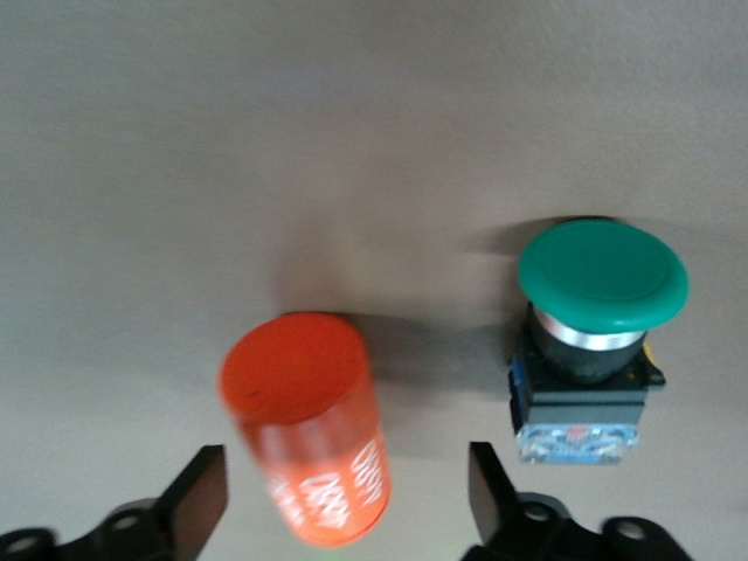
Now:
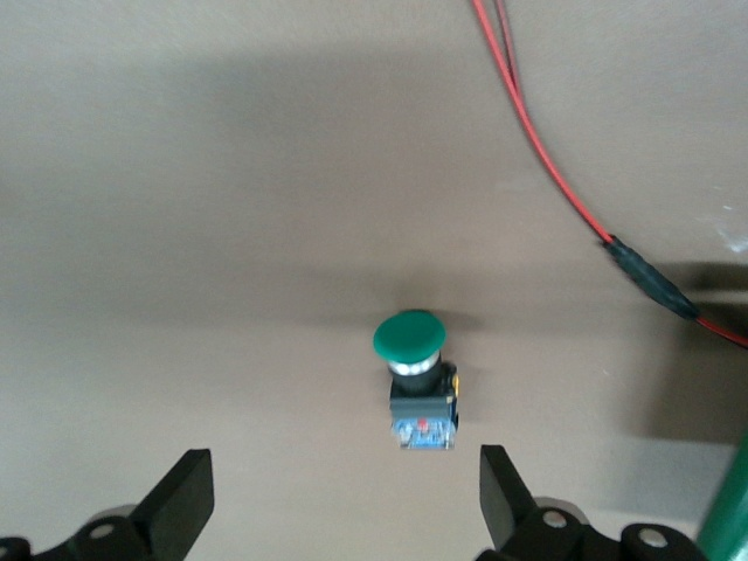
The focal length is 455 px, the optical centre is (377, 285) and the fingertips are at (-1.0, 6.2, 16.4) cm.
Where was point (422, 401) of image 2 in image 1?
[594, 396]
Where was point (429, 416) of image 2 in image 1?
[596, 420]
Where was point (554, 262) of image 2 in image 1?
out of view
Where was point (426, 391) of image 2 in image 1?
[603, 378]
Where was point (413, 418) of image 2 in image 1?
[565, 423]
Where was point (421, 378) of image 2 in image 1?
[608, 356]
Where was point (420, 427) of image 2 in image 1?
[572, 434]
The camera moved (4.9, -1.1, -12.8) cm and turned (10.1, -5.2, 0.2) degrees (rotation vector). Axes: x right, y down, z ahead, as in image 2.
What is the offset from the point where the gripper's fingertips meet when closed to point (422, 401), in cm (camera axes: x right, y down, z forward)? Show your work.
Match in image 1: (594, 396)
Lens distortion: small
Without the rotation = (594, 396) rotated by (-10.1, 5.2, -0.2) degrees = (664, 493)
Shift in x = 664 - 422 = 242 px
Pixels from centre = 664 - 377 = 287 px
Depth = (focal length * move right - pixels from centre * move ahead) / shift = (455 * 4.9 - 287 * (-12.8)) / 242 = (2229.5 - (-3673.6)) / 242 = 5903.1 / 242 = 24.4 cm
Right of the camera = (x - centre x) * depth / focal length = (422 - 377) * 24.4 / 455 = 2.4 cm
Down from the camera = (y - centre y) * depth / focal length = (401 - 285) * 24.4 / 455 = 6.2 cm
From the fingertips = (right, down, depth) - fingertips = (2.4, 6.2, 24.4) - (-1.0, 6.2, 16.4) = (3.4, 0.0, 8.0) cm
Between the fingers? no
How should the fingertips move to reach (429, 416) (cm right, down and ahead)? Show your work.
Match in image 1: (596, 420)
Lens distortion: small
Without the rotation = (596, 420) rotated by (-10.1, 5.2, -0.2) degrees = (669, 522)
Shift in x = 669 - 429 = 240 px
Pixels from centre = 669 - 377 = 292 px
Depth = (focal length * move right - pixels from centre * move ahead) / shift = (455 * 4.9 - 292 * (-12.8)) / 240 = (2229.5 - (-3737.6)) / 240 = 5967.1 / 240 = 24.9 cm
Right of the camera = (x - centre x) * depth / focal length = (429 - 377) * 24.9 / 455 = 2.8 cm
Down from the camera = (y - centre y) * depth / focal length = (416 - 285) * 24.9 / 455 = 7.2 cm
From the fingertips = (right, down, depth) - fingertips = (2.8, 7.2, 24.9) - (-1.0, 6.2, 16.4) = (3.8, 1.0, 8.5) cm
Between the fingers? no
